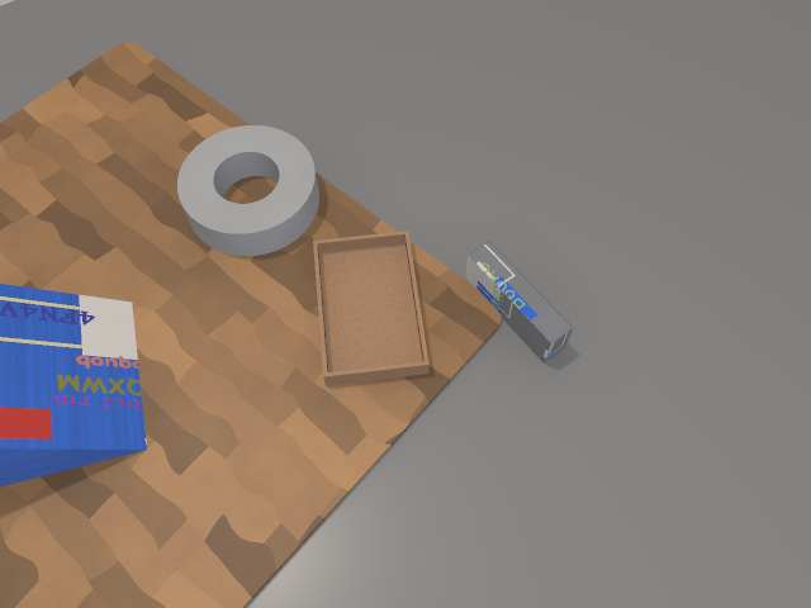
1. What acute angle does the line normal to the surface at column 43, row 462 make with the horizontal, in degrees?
~0 degrees.
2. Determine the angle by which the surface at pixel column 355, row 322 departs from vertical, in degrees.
~90 degrees.
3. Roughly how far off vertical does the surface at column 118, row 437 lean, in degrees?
~50 degrees.
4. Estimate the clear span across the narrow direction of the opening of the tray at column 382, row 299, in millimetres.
~42 millimeters.
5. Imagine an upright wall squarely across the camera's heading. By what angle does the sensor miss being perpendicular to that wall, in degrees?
~29 degrees.
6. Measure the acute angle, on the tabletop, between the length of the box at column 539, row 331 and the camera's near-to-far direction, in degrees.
~36 degrees.
